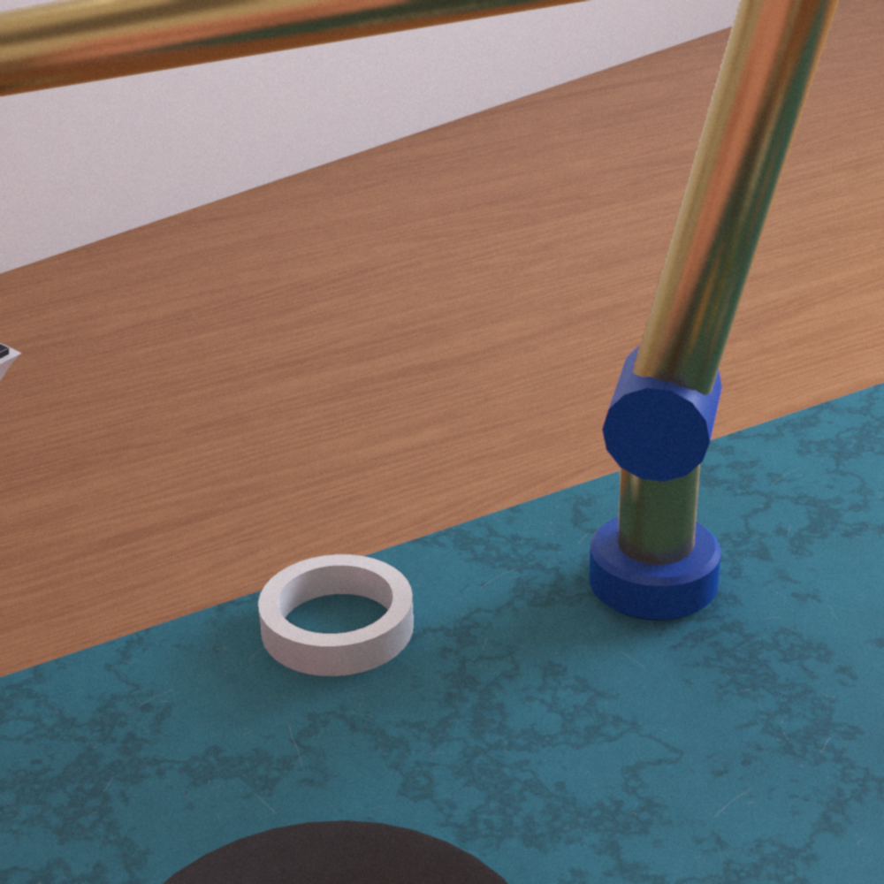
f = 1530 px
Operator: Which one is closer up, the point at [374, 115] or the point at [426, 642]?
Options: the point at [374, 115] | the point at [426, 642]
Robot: the point at [426, 642]
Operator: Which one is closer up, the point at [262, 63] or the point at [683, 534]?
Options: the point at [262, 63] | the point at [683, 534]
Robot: the point at [683, 534]
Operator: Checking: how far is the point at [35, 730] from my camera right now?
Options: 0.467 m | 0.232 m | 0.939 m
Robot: 0.939 m
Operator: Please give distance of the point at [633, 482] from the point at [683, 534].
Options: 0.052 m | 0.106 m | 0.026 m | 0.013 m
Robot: 0.052 m
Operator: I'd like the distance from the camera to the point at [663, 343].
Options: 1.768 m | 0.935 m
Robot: 0.935 m
